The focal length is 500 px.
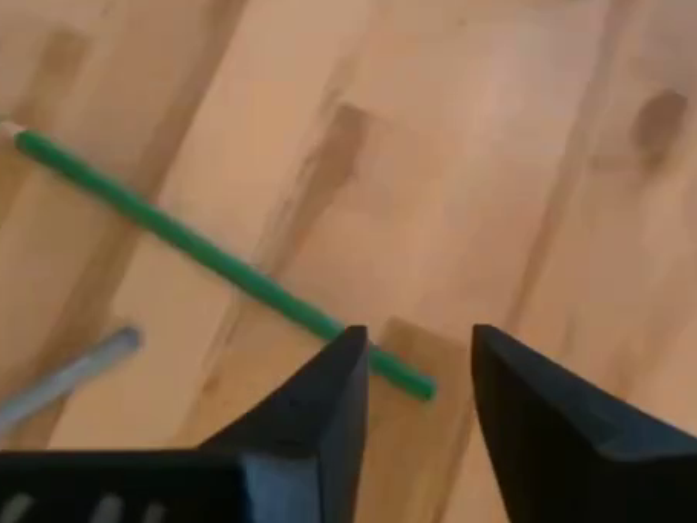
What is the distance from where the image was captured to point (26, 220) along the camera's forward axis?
0.553 feet

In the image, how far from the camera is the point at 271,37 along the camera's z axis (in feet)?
0.57

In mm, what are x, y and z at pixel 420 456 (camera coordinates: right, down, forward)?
(24, 64, 162)

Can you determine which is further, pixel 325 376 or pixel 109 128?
pixel 109 128

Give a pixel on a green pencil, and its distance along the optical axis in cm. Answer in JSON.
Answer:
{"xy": [187, 250], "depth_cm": 16.7}

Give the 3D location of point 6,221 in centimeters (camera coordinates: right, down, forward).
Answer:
(-11.2, -1.3, 16.9)

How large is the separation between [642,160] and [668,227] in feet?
0.08

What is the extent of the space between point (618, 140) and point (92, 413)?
0.656ft

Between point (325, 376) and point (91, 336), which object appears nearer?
point (325, 376)

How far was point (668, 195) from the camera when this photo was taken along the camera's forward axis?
16.8 centimetres

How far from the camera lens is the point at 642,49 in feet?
0.57

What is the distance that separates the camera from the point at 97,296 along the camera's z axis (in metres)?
0.17

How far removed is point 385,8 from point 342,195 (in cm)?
6.9

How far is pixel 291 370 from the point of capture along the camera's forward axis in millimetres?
164

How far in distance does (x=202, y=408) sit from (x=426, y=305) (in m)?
0.08

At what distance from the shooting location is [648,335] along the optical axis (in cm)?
16.5

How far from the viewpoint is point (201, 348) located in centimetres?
16.5
